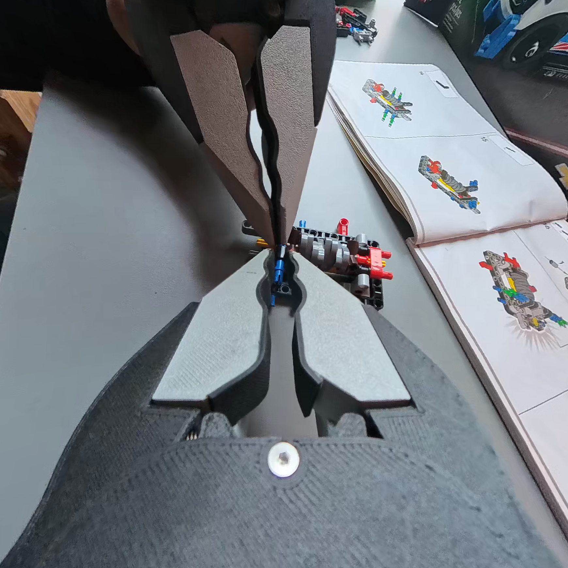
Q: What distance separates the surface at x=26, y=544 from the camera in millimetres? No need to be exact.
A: 43 mm.
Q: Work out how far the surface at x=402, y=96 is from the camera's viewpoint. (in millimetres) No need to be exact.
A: 311 mm.
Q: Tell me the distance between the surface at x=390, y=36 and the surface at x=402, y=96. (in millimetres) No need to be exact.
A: 146 mm.
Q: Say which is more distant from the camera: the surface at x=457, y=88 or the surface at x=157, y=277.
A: The surface at x=457, y=88.
